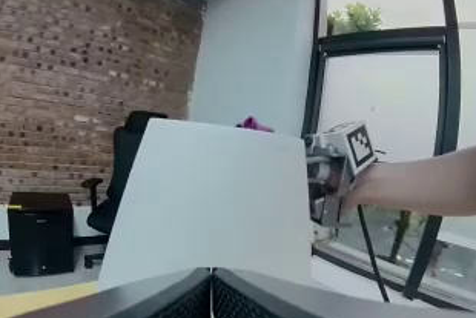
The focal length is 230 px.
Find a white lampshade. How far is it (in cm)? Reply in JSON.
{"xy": [211, 198], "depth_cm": 16.9}
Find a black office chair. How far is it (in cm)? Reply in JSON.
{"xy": [122, 172], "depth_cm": 164.7}
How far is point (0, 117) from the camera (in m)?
1.318
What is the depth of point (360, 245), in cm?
132.4
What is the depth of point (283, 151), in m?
0.187
